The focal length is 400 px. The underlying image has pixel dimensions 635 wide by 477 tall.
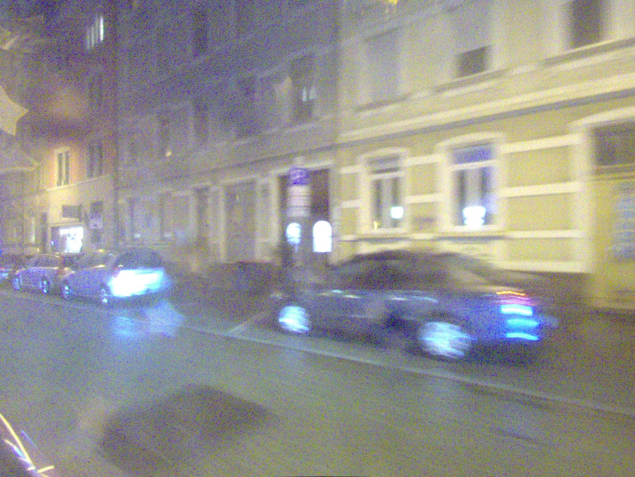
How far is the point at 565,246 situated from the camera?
806cm

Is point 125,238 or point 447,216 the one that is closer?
point 447,216

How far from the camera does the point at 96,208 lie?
64.2 ft

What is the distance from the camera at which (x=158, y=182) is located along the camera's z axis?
1731 centimetres

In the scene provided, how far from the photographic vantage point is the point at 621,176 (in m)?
7.71

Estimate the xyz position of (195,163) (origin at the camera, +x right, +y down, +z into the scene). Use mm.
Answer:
(-4888, -2905, 16016)

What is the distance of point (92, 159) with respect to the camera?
2213 centimetres

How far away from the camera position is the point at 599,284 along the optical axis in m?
7.91

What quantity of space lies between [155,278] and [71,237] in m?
15.2

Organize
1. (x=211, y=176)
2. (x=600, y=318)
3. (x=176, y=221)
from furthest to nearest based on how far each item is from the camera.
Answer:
(x=176, y=221) > (x=211, y=176) > (x=600, y=318)

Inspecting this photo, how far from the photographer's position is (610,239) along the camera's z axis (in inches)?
308

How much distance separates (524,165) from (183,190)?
12766 millimetres

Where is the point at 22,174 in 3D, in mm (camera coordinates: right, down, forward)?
(-20816, -4394, 28494)

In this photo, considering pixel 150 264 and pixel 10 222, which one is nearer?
pixel 150 264

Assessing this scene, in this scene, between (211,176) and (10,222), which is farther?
(10,222)

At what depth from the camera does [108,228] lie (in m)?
20.1

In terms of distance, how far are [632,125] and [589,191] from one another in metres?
1.44

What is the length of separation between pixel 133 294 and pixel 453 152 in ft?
30.3

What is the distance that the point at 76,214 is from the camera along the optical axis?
21.8 metres

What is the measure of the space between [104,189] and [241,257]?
1056 centimetres

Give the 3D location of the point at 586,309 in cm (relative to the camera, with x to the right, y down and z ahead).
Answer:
(534, 137, 772)

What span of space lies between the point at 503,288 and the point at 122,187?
61.5ft

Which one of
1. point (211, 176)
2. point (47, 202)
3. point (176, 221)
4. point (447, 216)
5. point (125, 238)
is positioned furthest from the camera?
point (47, 202)
